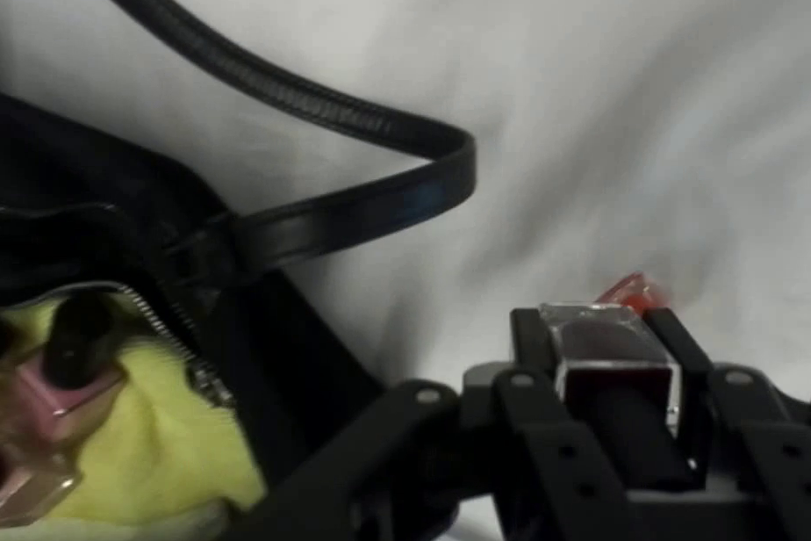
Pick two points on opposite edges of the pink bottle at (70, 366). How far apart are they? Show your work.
Real size ≈ 3.2 cm
Endpoints: (43, 347), (115, 396)
Size in pixels = √((115 - 43)² + (396 - 347)²) = 87 px
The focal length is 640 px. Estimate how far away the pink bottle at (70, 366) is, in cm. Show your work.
Depth = focal length × real size / size in pixels = 640 × 3.2 / 87 = 23.5 cm
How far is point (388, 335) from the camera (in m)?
0.288
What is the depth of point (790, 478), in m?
0.091
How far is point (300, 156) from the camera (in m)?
0.260
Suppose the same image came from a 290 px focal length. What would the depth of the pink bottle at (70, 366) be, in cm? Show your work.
Depth = focal length × real size / size in pixels = 290 × 3.2 / 87 = 10.7 cm
